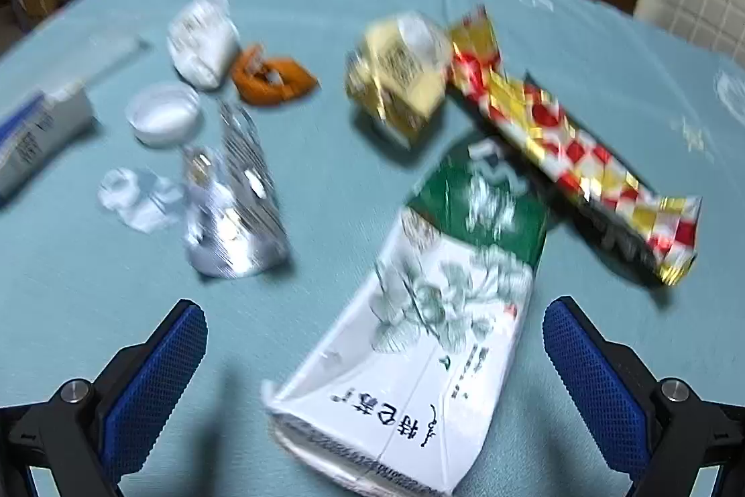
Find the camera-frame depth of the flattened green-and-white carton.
4.3 inches

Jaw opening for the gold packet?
2.1 inches

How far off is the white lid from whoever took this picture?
8.0 inches

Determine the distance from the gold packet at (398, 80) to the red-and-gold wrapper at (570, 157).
4.0 inches

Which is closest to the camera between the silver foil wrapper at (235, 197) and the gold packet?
The silver foil wrapper

